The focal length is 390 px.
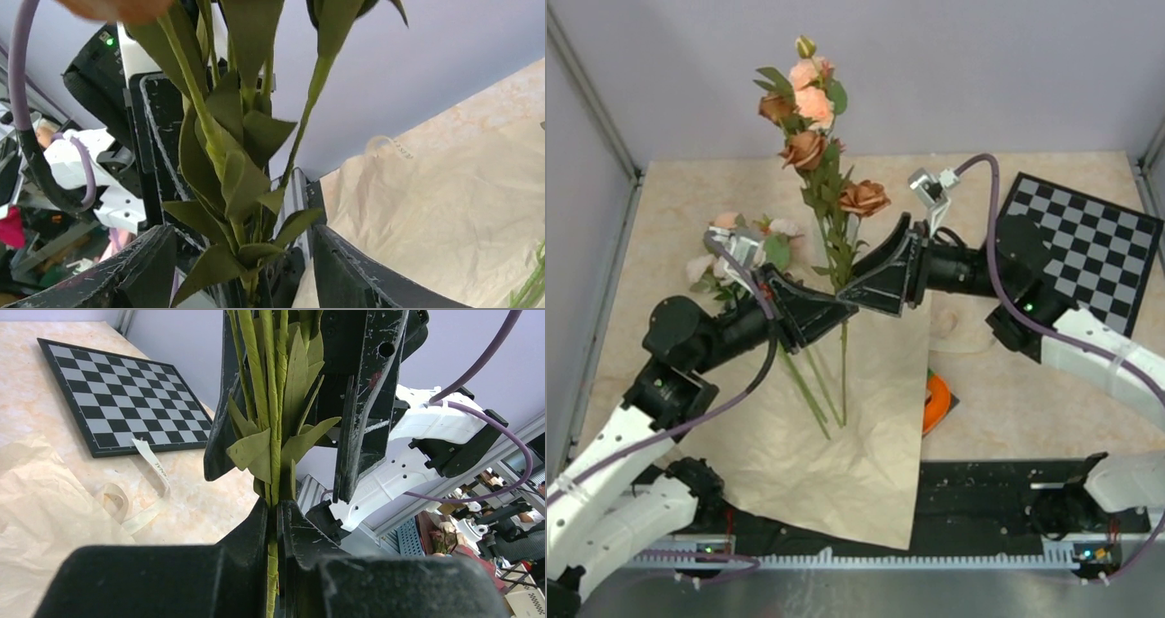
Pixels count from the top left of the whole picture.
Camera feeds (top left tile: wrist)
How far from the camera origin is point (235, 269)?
12.5 centimetres

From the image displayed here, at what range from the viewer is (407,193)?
59.4 cm

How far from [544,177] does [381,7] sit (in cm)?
33.9

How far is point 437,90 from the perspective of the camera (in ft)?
2.36

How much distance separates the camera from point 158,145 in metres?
0.18

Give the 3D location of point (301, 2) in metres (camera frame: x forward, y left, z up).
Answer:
(0.631, -0.044, 0.238)

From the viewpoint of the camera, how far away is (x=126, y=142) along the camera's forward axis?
0.29 meters

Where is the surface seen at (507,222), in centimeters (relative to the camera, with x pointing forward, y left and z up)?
(47.0, -27.9, -8.1)

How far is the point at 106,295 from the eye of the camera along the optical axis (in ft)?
0.26

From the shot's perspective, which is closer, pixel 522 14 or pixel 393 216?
pixel 393 216

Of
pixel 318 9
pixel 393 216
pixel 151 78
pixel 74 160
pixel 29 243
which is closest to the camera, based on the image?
pixel 318 9

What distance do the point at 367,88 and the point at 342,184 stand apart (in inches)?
7.81

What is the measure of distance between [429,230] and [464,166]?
111mm

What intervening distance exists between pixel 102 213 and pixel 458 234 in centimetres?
46.3

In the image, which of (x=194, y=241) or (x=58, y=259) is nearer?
(x=194, y=241)

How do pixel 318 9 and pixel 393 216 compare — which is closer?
pixel 318 9

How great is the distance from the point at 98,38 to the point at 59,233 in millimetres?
3156

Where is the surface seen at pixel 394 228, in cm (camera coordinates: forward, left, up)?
(56.4, -17.4, -10.7)

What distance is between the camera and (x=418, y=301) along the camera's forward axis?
7.8 centimetres

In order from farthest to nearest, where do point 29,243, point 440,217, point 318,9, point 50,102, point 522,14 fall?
point 29,243, point 50,102, point 522,14, point 440,217, point 318,9

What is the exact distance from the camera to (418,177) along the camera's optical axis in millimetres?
602

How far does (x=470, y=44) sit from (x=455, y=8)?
0.07 metres

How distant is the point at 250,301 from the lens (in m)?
0.14
